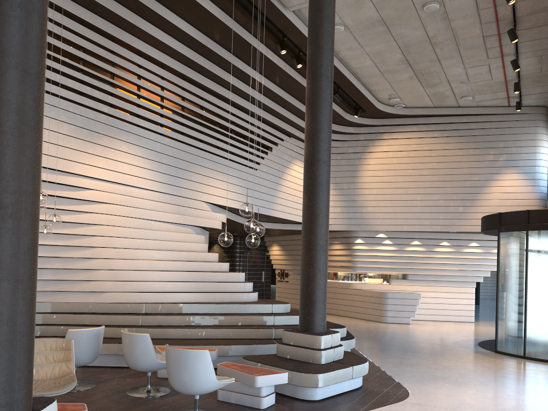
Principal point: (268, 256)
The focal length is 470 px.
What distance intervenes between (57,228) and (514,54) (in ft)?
31.2

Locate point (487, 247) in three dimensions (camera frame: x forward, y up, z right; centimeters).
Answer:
(1417, 27, 659)

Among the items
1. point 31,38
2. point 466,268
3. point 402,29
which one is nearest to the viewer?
point 31,38

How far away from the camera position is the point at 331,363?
610cm

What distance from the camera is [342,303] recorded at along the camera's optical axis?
50.3 ft

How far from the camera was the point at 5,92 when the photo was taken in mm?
2546

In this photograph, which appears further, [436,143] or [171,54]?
[436,143]

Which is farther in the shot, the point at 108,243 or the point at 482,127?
the point at 482,127

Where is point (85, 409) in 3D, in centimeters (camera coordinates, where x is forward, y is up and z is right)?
(391, -126, -151)

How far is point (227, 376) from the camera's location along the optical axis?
18.3 ft

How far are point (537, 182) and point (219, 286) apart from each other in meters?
9.54

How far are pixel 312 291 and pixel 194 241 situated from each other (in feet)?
12.0

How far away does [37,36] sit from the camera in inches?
105

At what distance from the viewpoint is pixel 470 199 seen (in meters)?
13.3

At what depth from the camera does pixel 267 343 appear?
24.2 ft

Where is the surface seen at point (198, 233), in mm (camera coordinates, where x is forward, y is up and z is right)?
(9773, 475, -1444)

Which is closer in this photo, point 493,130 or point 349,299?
point 493,130

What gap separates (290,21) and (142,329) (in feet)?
19.4

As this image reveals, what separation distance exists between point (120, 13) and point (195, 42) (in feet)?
5.08

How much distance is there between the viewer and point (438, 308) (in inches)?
582

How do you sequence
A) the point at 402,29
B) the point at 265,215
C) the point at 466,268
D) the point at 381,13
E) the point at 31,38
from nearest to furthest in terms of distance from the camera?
the point at 31,38, the point at 381,13, the point at 402,29, the point at 265,215, the point at 466,268

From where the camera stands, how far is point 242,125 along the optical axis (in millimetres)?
11124

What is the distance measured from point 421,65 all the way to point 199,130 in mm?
5153
